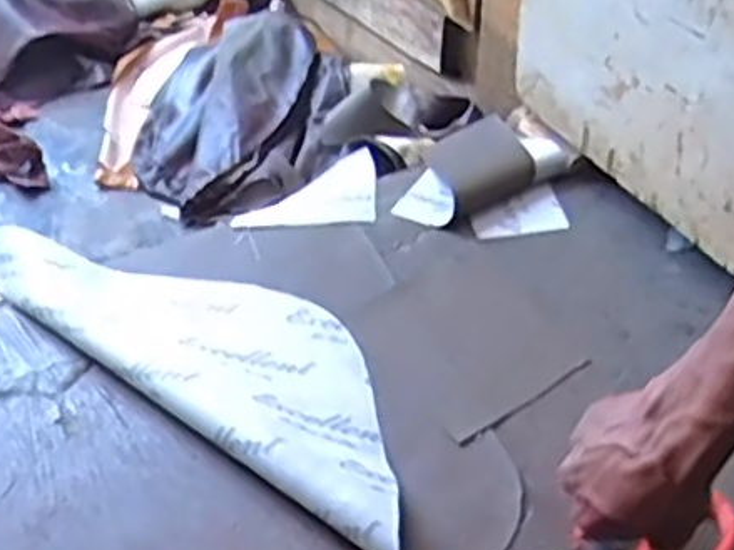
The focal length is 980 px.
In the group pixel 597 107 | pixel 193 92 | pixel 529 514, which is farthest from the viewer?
pixel 193 92

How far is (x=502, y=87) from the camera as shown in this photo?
110.4cm

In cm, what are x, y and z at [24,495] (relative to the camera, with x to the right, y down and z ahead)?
(-25.2, 16.2, 72.7)

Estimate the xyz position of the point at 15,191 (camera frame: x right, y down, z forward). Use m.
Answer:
(-0.437, -0.104, 1.206)

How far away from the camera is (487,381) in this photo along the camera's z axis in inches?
31.24

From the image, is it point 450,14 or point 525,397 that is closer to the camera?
point 525,397

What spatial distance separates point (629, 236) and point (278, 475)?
416 mm

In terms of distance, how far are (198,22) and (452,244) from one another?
0.73 m

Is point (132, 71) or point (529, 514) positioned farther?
point (132, 71)

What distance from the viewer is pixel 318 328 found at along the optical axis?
83.6cm

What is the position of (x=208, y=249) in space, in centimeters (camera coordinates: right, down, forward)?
(-14.9, -2.4, 91.7)

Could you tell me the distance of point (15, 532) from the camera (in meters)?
0.70

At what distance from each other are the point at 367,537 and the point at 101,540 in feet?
0.62

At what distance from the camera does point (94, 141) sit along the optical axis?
127.1 cm

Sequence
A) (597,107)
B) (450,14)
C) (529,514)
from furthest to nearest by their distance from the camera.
(450,14) > (597,107) > (529,514)

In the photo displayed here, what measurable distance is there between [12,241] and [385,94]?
1.526 feet

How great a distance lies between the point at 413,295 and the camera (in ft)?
2.83

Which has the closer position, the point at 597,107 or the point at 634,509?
the point at 634,509

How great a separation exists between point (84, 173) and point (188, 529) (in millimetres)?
640

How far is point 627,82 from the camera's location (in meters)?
0.85

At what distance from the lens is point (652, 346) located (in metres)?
0.79

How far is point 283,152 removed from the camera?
115.1 centimetres

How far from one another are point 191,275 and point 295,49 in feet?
1.59
